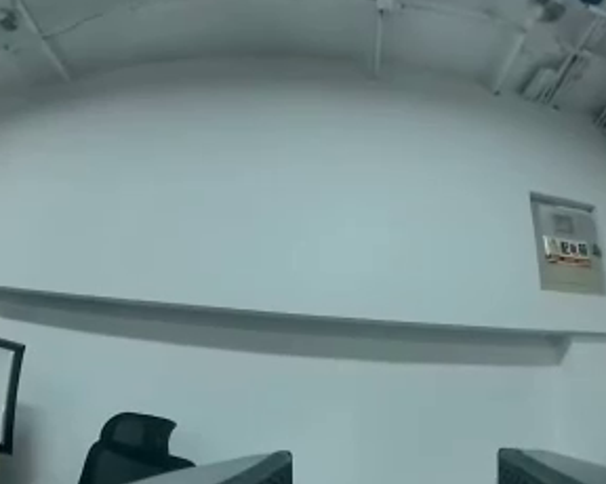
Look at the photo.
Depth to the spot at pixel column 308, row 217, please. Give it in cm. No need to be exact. around 147 cm
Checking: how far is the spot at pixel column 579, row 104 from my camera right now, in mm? around 1623 mm
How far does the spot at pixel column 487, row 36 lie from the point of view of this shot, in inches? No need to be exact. around 61 in
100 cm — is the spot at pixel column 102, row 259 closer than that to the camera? no
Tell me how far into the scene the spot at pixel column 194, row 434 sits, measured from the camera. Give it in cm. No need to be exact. around 128 cm
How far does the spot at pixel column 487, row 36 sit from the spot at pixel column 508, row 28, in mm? around 133 mm
